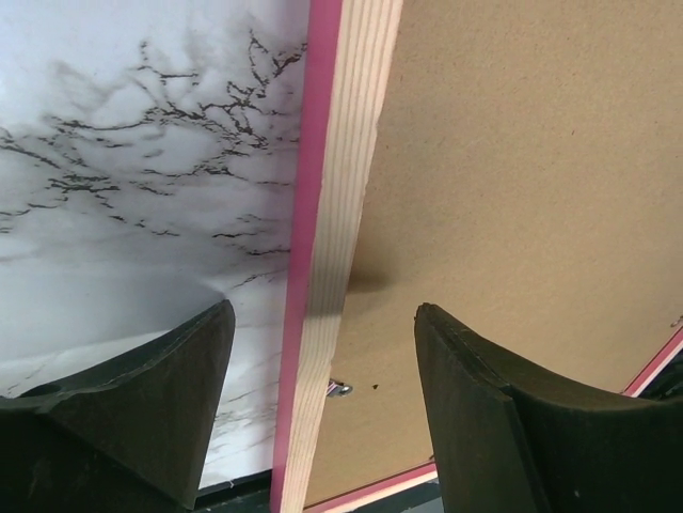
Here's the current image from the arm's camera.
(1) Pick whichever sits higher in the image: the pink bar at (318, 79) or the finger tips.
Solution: The pink bar at (318, 79) is higher in the image.
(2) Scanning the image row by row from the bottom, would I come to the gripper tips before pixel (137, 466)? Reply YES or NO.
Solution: NO.
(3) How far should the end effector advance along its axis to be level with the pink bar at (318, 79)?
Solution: Something like 2.2 cm.
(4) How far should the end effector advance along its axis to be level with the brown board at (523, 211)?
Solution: Something like 4.7 cm.
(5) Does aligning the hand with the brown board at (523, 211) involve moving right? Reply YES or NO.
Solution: YES
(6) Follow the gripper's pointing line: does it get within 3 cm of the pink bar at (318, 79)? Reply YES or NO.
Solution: NO
